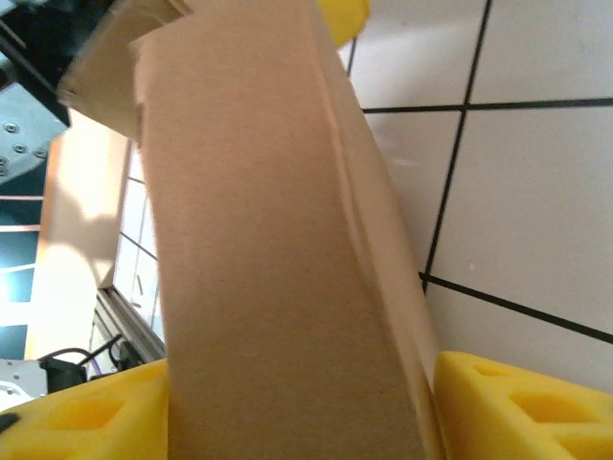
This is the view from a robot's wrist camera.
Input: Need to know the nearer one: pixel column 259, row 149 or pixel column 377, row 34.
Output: Pixel column 259, row 149
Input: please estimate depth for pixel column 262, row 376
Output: 0.068 m
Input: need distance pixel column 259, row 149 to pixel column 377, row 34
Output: 0.237 m
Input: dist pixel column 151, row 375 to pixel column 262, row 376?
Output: 0.027 m
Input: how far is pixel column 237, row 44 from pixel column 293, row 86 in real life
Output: 0.017 m
